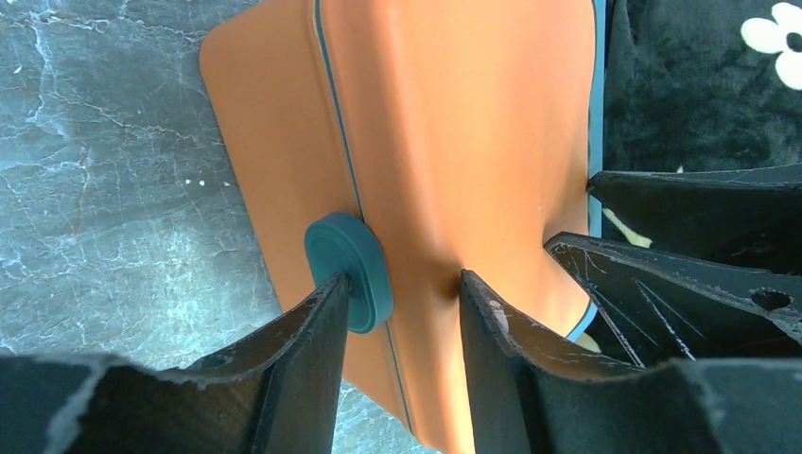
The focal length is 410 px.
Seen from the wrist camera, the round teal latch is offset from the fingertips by 2 cm left.
